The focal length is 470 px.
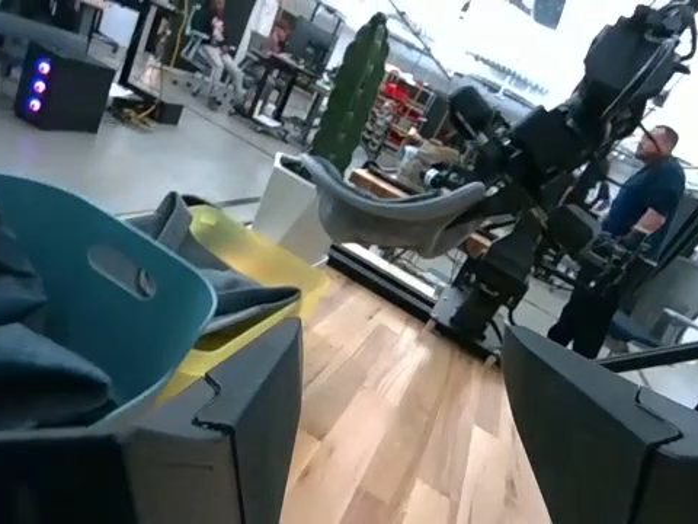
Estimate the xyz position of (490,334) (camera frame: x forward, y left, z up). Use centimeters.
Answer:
(76.0, -23.4, -11.9)

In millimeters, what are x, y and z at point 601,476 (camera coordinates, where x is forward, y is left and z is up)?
(68, -38, -33)

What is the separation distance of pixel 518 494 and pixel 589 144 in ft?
1.142

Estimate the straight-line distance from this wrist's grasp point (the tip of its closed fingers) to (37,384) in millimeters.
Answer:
208

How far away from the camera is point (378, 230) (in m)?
0.411

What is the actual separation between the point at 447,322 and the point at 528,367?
2.205 feet

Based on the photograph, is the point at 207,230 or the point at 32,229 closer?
the point at 32,229

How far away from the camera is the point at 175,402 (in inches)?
2.68

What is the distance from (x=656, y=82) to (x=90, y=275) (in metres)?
0.462

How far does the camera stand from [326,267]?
0.805 m

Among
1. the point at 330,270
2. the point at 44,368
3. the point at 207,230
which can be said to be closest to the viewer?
the point at 44,368

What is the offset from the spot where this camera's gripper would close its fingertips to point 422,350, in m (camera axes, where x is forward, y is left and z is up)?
(0.567, -0.090, -0.107)

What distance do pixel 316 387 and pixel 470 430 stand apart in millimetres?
191

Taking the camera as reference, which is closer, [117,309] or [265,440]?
[265,440]

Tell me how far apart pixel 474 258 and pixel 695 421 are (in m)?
0.687

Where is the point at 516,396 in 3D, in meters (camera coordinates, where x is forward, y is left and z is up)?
(0.096, -0.035, -0.028)

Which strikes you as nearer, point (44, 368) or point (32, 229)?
point (44, 368)

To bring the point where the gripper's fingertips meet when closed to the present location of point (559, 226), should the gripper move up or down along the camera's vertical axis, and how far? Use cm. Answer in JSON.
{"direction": "up", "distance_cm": 5.4}

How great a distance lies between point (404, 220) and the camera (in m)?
0.401

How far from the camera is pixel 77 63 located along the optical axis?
3.398 m

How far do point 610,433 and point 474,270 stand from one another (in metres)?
0.679

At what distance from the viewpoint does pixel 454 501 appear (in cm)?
41.8

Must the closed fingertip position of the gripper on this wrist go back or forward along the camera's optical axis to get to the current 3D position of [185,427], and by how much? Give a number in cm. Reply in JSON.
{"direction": "back", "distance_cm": 4.7}

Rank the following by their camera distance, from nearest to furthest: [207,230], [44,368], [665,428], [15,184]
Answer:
1. [665,428]
2. [44,368]
3. [15,184]
4. [207,230]

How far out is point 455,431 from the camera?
0.523m

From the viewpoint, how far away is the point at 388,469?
1.384ft

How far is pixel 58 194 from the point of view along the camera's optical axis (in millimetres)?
343
